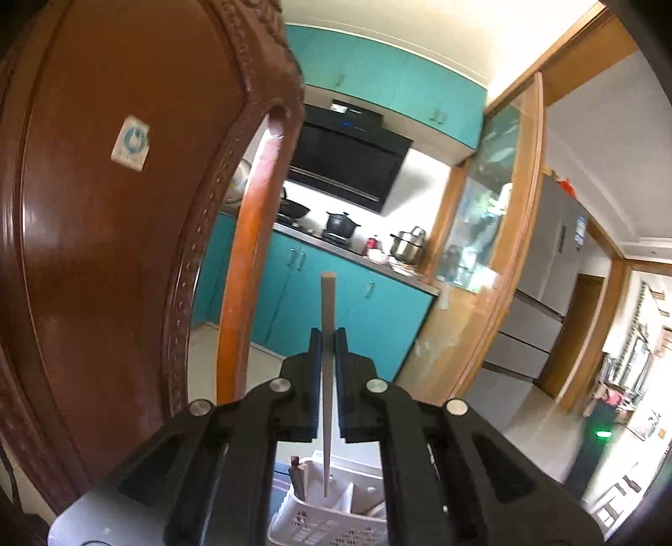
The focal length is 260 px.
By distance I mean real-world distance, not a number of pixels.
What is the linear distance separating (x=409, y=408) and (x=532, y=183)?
1173mm

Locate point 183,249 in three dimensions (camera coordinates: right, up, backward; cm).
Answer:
(-9.8, 1.5, -15.8)

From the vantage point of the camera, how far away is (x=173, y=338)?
16.1 centimetres

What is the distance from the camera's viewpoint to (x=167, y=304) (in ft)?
0.50

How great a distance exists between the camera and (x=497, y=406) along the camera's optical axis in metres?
1.32

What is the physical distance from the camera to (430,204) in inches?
76.27

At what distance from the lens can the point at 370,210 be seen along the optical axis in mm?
1912

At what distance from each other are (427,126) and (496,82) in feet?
2.39

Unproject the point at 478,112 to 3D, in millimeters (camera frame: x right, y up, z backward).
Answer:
(1123, 1173, -1383)

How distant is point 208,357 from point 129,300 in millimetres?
1323

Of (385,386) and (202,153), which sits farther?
(202,153)

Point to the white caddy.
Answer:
[302,523]

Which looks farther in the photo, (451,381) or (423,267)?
(423,267)

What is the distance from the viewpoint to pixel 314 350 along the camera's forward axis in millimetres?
105

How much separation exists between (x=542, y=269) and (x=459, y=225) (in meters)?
0.67

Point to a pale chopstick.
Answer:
[326,302]

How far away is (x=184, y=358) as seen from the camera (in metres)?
0.17

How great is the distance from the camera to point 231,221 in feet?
4.70
